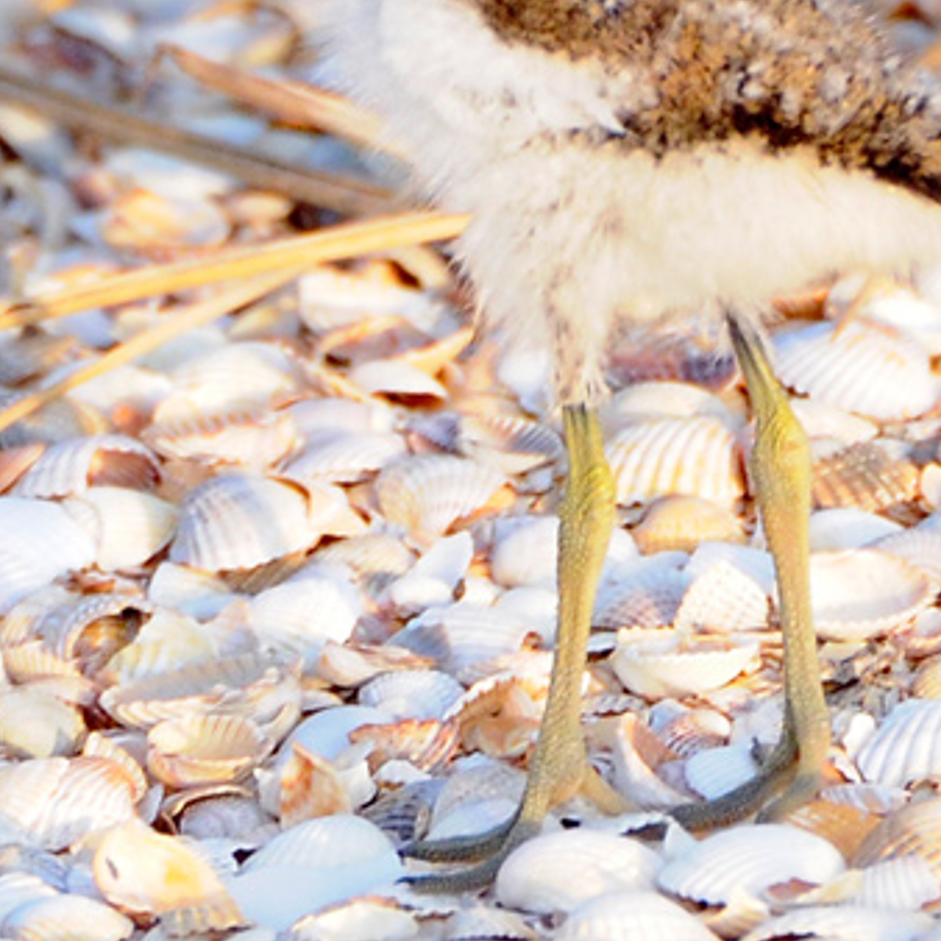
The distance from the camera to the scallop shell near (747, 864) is 23.0 centimeters.
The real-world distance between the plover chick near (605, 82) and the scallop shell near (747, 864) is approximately 4.9 centimeters.
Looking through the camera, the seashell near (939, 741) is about 24.4 centimeters away.
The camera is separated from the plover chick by 23.0 centimeters.
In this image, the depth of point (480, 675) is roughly 25.5 centimeters.
